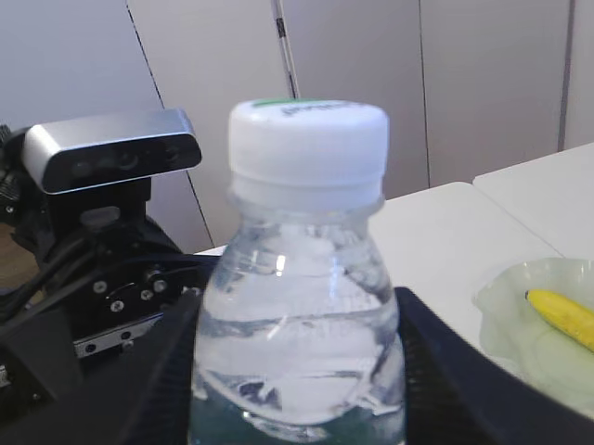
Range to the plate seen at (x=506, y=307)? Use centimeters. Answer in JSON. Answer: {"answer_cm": 56.8}
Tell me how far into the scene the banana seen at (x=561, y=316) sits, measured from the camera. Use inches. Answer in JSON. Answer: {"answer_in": 21.1}
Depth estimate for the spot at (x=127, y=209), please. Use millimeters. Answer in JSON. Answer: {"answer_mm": 220}
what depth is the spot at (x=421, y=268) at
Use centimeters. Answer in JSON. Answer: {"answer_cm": 69.8}
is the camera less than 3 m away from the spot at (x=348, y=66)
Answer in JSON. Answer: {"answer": true}
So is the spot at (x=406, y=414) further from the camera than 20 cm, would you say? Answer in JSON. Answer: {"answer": false}
